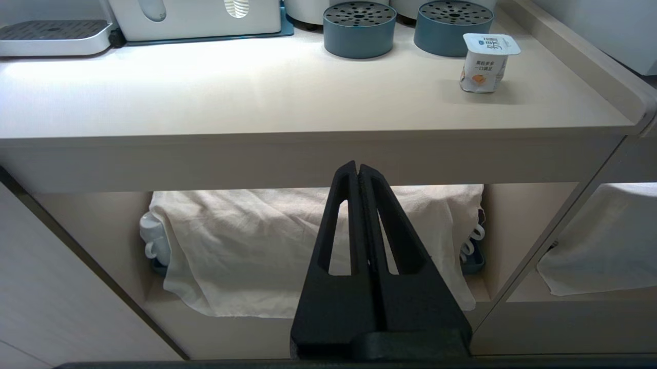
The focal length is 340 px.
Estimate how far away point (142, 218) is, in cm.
72.2
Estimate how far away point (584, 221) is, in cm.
73.4
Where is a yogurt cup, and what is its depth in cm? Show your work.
Location: (486, 61)
Endpoints: (488, 92), (492, 34)
Span in pixels = √((492 − 488)² + (92 − 34)²) = 58 px
True span ≈ 7.3 cm
Depth = focal length × true span ÷ span in pixels = 340 × 7.3 ÷ 58 = 42.8 cm
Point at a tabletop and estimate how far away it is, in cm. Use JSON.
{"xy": [257, 97], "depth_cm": 45.8}
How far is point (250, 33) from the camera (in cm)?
60.6
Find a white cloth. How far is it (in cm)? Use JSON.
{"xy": [246, 246], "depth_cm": 75.5}
